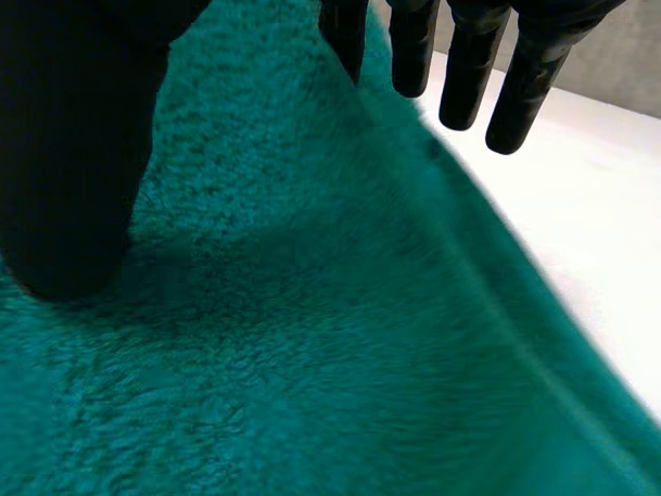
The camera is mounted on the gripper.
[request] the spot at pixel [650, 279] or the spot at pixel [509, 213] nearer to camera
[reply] spot at pixel [650, 279]
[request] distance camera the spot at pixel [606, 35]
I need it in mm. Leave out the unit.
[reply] 541
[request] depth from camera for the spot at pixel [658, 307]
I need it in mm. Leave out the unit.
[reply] 214
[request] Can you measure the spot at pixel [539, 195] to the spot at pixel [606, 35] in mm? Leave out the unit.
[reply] 392
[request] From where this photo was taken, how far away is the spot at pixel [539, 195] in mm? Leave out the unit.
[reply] 301
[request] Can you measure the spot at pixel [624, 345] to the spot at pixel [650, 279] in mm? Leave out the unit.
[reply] 66
